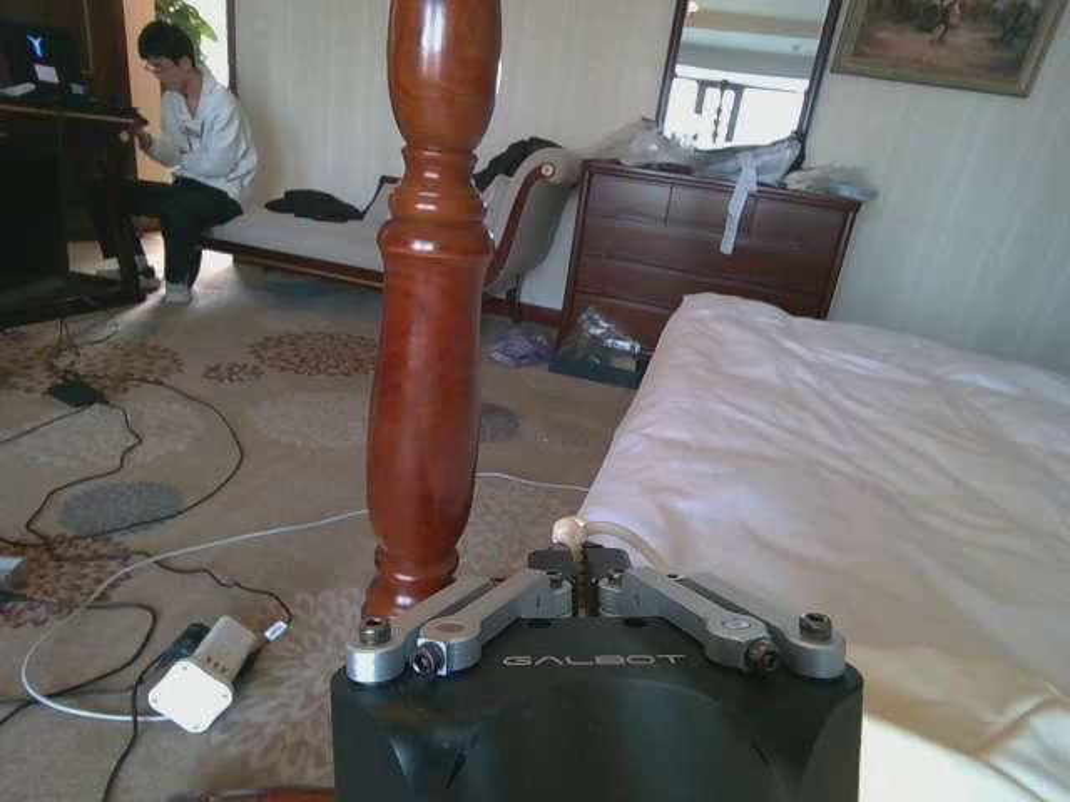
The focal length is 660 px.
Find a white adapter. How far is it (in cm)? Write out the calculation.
Pixel: (194, 692)
Opposite edges: (188, 657), (232, 697)
Apparent size = √((232 − 188)² + (697 − 657)²) = 59 px
True size ≈ 8.9 cm
Distance from the camera = focal length × true size / apparent size = 660 × 8.9 / 59 = 99.6 cm
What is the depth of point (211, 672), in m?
0.999
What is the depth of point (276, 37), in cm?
353.4
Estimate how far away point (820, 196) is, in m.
2.682
